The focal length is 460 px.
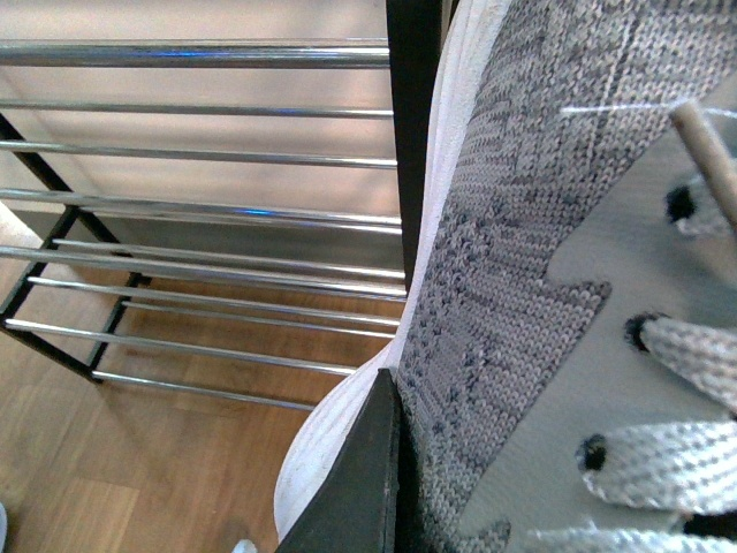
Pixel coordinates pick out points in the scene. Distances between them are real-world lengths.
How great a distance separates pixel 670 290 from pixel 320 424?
0.080 meters

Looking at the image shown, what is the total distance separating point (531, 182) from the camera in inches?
2.63

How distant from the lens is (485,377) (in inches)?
2.59

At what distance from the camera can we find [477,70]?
0.095 meters

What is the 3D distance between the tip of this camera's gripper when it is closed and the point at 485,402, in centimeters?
3.7

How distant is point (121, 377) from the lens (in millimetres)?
683

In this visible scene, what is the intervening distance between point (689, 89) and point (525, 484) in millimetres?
54

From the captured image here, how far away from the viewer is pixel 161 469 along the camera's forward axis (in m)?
0.620

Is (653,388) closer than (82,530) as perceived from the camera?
Yes

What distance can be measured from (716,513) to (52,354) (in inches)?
28.24

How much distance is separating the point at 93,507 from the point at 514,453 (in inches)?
28.21

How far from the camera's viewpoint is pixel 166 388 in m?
0.679

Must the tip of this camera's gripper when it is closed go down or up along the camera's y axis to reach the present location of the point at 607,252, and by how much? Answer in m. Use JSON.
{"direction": "up", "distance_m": 0.026}

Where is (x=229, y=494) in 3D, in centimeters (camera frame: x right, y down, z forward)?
(-18.2, 27.9, 59.7)

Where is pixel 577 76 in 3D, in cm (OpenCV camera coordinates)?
(2.9, -2.9, 6.4)

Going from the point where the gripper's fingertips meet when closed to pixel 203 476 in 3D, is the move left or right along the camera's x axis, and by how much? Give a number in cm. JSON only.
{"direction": "left", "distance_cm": 23.0}

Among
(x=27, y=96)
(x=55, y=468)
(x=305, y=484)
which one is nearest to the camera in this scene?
(x=305, y=484)

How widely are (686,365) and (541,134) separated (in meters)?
0.036

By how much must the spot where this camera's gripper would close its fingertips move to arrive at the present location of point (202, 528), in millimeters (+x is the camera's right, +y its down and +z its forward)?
(-219, 290, 477)

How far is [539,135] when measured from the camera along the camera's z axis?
67 mm

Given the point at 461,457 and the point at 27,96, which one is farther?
the point at 27,96

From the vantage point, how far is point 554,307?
0.062 metres

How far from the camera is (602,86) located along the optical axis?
0.061 metres

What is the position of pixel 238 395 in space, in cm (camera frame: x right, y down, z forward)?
(-18.3, 16.0, 64.5)

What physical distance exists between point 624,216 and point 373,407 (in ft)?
0.156

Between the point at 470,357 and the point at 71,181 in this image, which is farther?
the point at 71,181

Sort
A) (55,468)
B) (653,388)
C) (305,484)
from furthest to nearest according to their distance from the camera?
(55,468) > (305,484) > (653,388)
